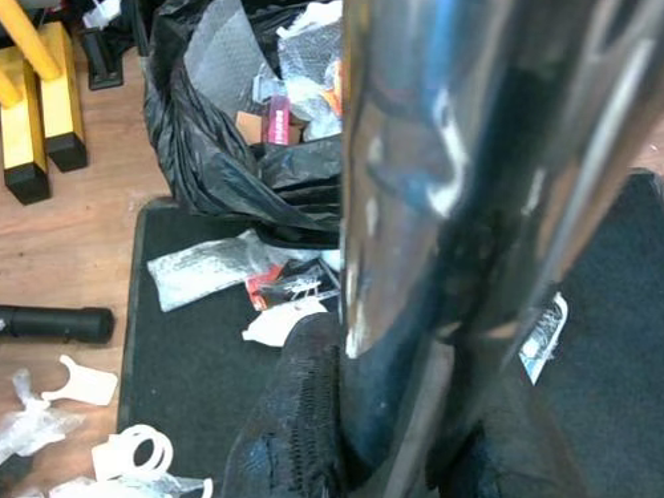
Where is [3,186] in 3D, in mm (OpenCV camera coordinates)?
(-548, -105, 909)

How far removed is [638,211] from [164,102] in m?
0.750

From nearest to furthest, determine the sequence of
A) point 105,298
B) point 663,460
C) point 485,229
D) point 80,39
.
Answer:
point 485,229, point 663,460, point 105,298, point 80,39

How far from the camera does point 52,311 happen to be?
77.0 cm

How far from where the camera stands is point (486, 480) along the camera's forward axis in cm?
6.2

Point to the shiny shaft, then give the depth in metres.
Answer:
(484, 157), 0.048 metres

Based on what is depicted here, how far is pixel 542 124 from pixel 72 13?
1.164 meters

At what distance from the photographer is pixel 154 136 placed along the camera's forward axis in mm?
666

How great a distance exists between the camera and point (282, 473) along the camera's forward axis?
0.202 feet

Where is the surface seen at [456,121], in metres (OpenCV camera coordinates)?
(0.011, -0.011, 0.047)

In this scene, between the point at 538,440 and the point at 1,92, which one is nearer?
the point at 538,440

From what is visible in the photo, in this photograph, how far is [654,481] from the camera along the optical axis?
69.1cm

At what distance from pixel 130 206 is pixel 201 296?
21.3cm

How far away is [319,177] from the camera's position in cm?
67.0

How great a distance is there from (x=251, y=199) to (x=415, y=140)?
609 millimetres

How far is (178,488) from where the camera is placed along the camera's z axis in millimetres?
696

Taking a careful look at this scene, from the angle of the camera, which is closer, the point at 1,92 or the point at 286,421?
the point at 286,421

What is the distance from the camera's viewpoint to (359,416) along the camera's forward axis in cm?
6.6
